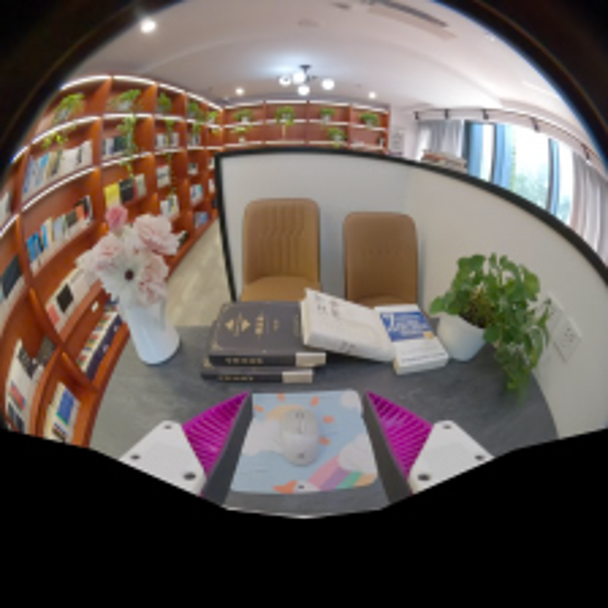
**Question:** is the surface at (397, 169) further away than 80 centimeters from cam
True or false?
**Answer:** True.

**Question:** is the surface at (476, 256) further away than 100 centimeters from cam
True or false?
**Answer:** False.

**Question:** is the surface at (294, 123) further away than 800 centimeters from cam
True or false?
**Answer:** False.

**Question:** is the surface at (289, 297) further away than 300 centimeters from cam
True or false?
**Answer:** False.

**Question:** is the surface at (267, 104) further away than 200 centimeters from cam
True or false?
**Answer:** True.

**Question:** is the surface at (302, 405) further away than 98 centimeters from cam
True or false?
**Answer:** False.

